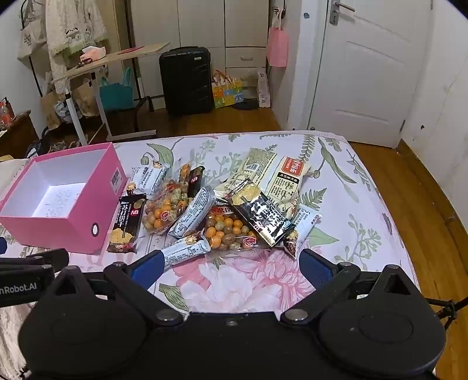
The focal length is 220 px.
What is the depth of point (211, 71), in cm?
151.9
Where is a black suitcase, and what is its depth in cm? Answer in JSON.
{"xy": [186, 67], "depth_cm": 129.9}
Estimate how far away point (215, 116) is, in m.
1.591
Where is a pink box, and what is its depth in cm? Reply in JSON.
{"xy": [62, 202], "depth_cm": 42.8}
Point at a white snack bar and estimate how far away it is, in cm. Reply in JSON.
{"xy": [199, 207], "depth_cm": 32.7}
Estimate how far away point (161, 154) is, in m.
0.526
